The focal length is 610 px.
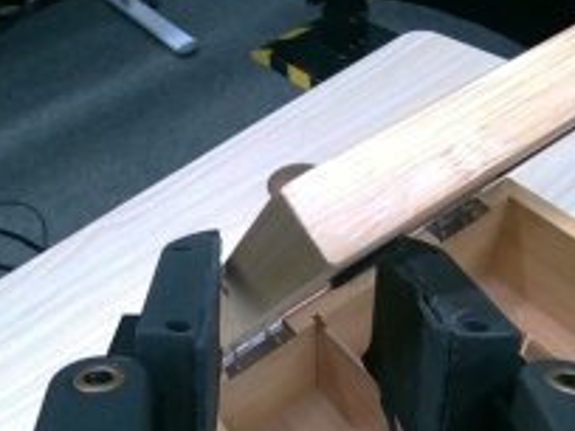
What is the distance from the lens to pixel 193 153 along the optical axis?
5.285 feet

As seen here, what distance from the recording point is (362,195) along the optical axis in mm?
84

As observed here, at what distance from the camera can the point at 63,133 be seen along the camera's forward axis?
5.609 ft

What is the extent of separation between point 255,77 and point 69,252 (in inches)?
58.39

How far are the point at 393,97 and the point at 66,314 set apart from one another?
0.344m

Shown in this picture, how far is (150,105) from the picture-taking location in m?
1.787

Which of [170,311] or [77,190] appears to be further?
[77,190]

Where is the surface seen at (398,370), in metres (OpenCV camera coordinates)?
(0.017, 0.024, 0.093)

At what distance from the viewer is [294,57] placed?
6.055ft

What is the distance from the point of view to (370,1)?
2.094 m

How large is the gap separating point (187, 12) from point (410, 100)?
1.804 meters

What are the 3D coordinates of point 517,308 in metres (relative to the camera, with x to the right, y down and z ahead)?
(0.139, 0.057, 0.377)

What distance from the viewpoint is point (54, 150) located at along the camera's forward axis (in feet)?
5.426

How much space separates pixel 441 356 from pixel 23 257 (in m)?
1.436

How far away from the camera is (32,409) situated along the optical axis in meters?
0.357

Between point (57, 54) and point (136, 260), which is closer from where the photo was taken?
point (136, 260)

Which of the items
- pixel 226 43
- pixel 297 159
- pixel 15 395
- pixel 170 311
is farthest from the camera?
pixel 226 43

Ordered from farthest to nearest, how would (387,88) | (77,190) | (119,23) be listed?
(119,23)
(77,190)
(387,88)

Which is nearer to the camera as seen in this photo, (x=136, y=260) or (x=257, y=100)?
(x=136, y=260)

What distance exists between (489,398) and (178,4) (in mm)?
2353

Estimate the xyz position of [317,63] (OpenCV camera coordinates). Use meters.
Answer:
(0.081, -0.439, 1.814)

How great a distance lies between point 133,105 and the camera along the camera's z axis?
179.2 centimetres

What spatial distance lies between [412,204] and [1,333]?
0.387m
